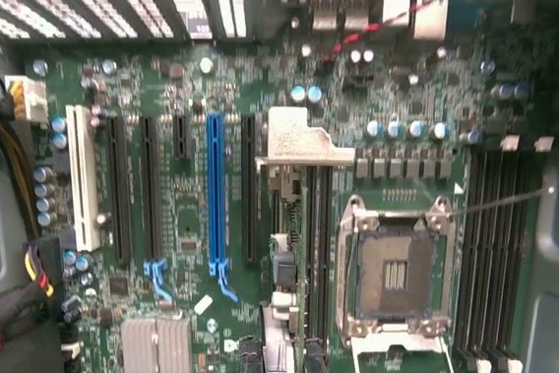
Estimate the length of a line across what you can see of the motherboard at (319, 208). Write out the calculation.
Physical size ≈ 31.8 cm
Opposite edges: (37, 206), (535, 211)
Size in pixels = sqrt((535 - 37)^2 + (211 - 206)^2) = 498 px
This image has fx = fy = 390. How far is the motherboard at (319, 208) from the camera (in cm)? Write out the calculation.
Distance = focal length * physical size / size in pixels = 390 * 31.8 / 498 = 24.9 cm
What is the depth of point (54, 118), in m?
0.24
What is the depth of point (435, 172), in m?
0.24
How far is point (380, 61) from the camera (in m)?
0.23
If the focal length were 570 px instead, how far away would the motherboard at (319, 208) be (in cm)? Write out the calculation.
Distance = focal length * physical size / size in pixels = 570 * 31.8 / 498 = 36.4 cm
